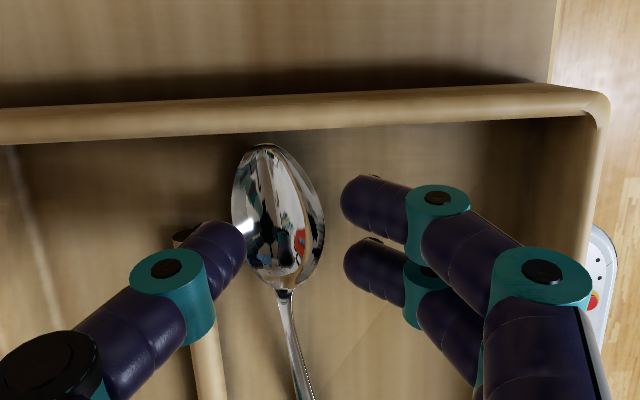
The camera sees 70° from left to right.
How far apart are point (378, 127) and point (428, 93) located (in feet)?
0.065

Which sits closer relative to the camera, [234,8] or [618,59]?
[234,8]

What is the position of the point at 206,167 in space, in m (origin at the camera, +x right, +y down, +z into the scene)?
(-0.034, -0.010, 0.137)

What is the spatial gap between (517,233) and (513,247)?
7.7 centimetres

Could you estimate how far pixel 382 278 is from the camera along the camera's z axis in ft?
0.363

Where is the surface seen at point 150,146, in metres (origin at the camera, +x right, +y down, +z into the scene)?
(-0.050, -0.016, 0.134)

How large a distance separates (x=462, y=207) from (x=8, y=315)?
12.6 centimetres

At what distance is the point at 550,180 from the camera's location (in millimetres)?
134

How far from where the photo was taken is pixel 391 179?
0.142 m

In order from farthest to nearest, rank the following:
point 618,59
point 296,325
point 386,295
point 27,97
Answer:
point 618,59 > point 296,325 > point 27,97 > point 386,295

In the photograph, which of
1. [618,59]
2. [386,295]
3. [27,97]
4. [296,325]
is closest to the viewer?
[386,295]

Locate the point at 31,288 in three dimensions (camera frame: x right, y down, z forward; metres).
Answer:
(-0.088, 0.027, 0.139)

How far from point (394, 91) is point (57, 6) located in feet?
0.317

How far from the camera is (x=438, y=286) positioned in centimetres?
10.2

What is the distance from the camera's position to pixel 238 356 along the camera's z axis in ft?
0.526

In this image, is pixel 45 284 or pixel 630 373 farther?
pixel 630 373

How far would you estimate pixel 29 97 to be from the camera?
5.21 inches

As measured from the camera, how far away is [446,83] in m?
0.138

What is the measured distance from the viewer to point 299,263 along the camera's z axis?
14.2 centimetres

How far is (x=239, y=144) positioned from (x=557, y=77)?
1009 millimetres

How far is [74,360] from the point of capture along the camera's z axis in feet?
0.245

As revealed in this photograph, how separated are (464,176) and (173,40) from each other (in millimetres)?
97

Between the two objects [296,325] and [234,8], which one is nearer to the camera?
[234,8]
